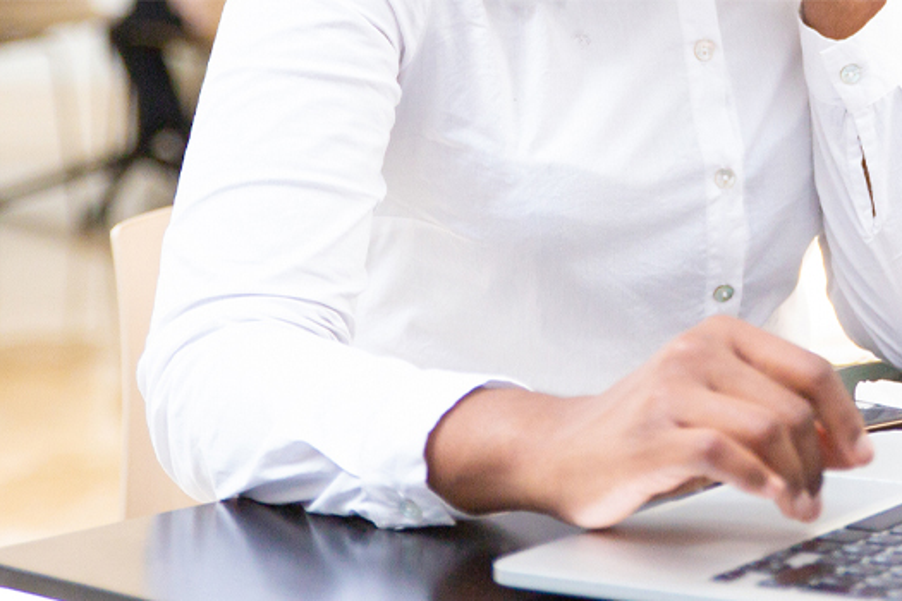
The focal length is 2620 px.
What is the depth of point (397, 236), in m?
1.659
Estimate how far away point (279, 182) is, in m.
1.368
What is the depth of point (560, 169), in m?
1.608
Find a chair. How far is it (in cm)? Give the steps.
Location: (129, 349)
Endpoints: (134, 217), (146, 514)
Span in the image = √((146 - 134)² + (514 - 217)²) = 297 px
Physical span ≈ 19.2 cm
Distance from the camera = focal length · physical span / span in the image = 2620 · 19.2 / 297 = 169.4 cm
